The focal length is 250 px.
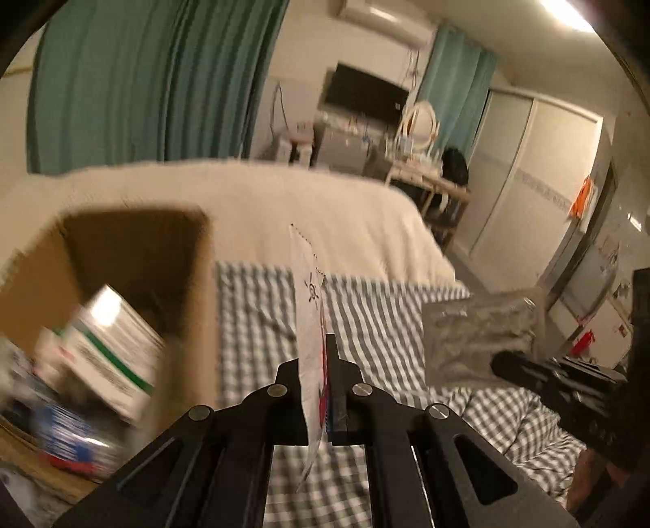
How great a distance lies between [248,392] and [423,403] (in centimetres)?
22.2

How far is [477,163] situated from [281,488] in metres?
2.94

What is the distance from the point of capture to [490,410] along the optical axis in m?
0.27

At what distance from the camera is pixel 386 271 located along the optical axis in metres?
0.49

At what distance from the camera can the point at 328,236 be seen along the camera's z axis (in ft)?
1.57

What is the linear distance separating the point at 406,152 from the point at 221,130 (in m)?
1.68

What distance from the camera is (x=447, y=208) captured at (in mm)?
2149

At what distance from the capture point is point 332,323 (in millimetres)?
357

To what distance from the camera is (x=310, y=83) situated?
5.399ft

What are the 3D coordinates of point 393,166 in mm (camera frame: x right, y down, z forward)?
(631, -900, 1820)

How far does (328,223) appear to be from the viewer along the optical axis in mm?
500

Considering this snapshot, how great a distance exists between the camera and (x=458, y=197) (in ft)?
4.91

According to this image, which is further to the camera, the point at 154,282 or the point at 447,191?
the point at 447,191

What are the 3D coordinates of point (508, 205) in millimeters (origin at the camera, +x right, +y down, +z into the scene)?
(1777, -663, 1713)

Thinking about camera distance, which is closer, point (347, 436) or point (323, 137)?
point (347, 436)

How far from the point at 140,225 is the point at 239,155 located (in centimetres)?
208.5

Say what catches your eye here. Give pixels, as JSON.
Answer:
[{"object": "cardboard box", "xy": [203, 325]}]

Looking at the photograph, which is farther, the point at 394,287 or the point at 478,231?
the point at 478,231
